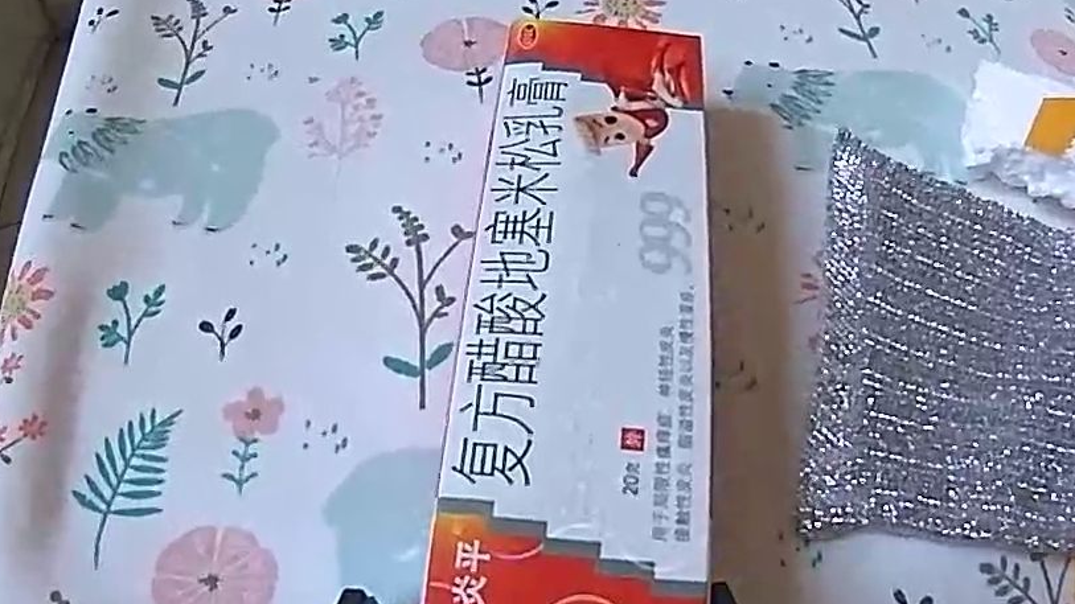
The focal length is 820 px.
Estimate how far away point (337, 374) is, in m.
0.149
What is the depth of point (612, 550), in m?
0.112
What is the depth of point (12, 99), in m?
0.756
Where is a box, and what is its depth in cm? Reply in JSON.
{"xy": [563, 594], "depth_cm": 11.0}
